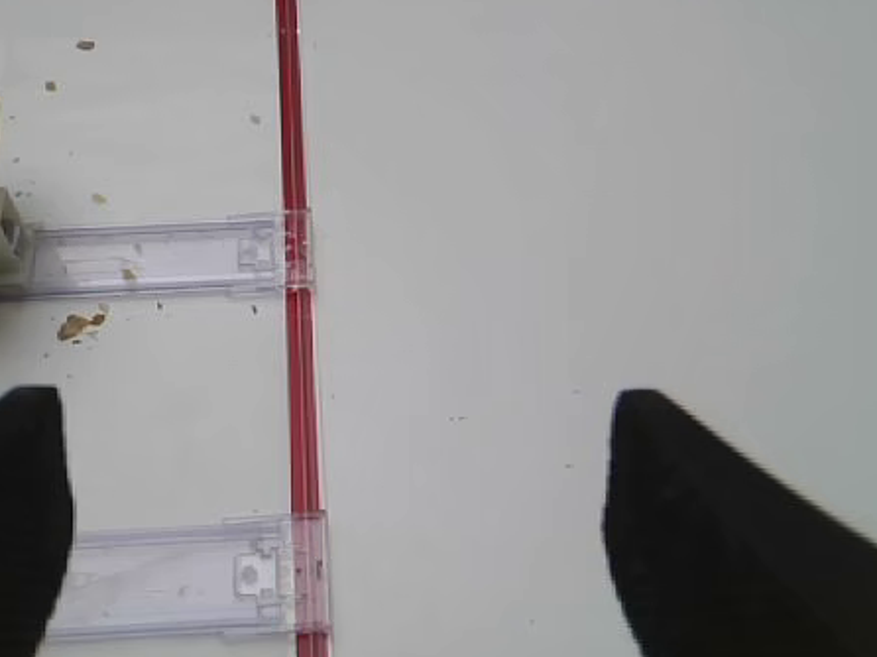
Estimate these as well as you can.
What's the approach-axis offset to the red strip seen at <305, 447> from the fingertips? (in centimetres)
The axial distance from the jaws to the red strip seen at <305, 447> is 19.6 centimetres.

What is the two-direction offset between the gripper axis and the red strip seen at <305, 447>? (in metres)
The sideways and vertical offset from the gripper's axis to the red strip seen at <305, 447> is 0.011 metres left and 0.142 metres down.

